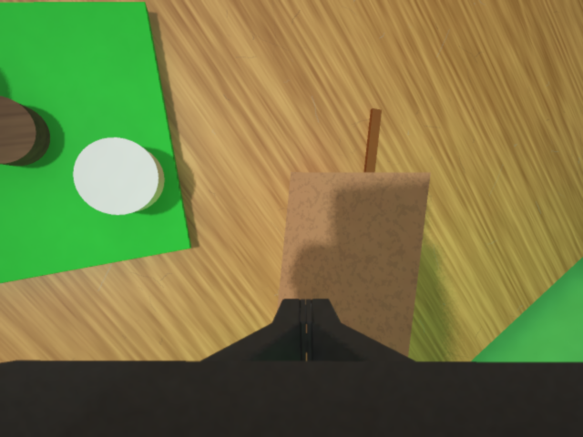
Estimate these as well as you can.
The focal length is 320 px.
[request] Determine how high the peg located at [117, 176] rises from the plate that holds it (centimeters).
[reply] Approx. 3.0 cm
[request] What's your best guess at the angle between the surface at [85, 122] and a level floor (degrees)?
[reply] Approx. 0 deg
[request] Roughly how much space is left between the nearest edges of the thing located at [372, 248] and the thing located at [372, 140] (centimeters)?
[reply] Approx. 1.0 cm
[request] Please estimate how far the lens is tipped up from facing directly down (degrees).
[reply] Approx. 15 deg
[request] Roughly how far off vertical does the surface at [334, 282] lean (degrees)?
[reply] Approx. 29 deg
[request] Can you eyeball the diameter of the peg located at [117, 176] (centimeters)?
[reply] Approx. 4.9 cm
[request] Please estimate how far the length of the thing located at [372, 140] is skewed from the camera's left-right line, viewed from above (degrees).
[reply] Approx. 84 deg
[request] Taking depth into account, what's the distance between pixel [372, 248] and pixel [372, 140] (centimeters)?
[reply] Approx. 11.8 cm
